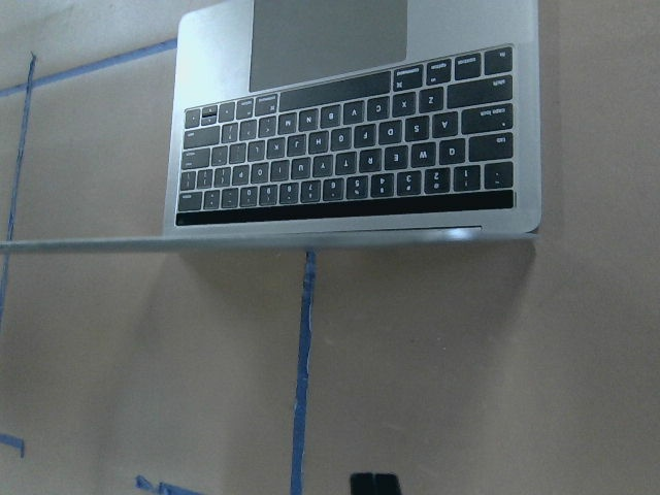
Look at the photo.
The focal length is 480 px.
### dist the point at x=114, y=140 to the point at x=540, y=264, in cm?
41.1 cm

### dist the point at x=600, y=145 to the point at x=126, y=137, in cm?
41.1 cm

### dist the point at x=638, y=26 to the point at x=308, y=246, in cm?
24.7 cm

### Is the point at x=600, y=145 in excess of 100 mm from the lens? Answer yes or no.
yes

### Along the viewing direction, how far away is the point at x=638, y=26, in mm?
275 mm

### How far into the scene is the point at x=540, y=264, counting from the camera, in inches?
11.2 in

